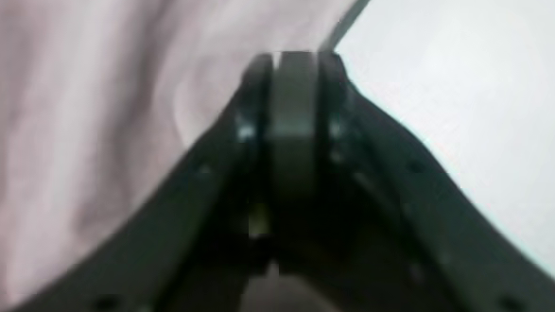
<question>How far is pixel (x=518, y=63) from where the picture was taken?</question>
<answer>10.0cm.</answer>
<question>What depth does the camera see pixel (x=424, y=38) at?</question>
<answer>10.5cm.</answer>
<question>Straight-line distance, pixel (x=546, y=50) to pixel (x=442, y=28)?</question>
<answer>2.1cm.</answer>
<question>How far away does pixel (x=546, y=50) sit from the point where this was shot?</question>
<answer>9.9cm.</answer>
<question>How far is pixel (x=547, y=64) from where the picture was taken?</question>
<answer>9.9cm.</answer>
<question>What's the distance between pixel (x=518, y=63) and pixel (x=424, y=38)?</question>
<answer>2.0cm.</answer>
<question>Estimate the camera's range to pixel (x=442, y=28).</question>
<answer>10.4cm.</answer>
